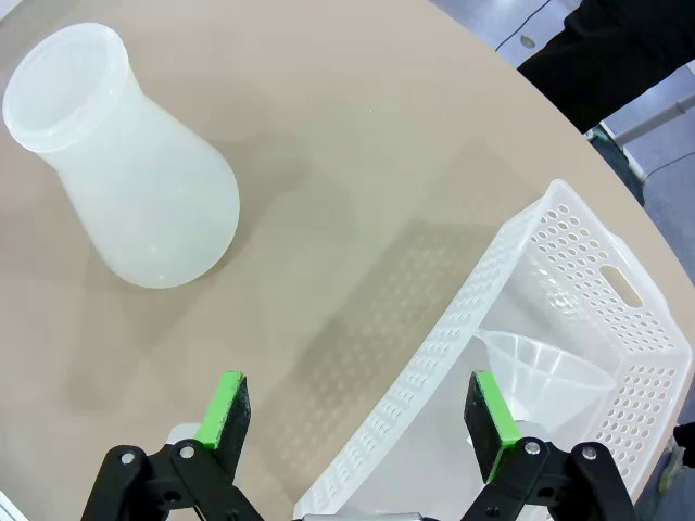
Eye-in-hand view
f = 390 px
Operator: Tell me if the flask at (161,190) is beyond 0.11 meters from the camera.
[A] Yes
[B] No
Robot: [A]
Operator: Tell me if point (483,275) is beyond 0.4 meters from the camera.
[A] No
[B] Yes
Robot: [A]
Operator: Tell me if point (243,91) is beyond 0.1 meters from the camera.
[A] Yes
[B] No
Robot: [A]
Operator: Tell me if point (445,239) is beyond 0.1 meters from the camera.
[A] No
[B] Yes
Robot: [B]
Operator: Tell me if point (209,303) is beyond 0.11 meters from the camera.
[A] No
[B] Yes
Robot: [B]
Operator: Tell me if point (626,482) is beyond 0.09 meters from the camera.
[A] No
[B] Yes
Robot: [B]
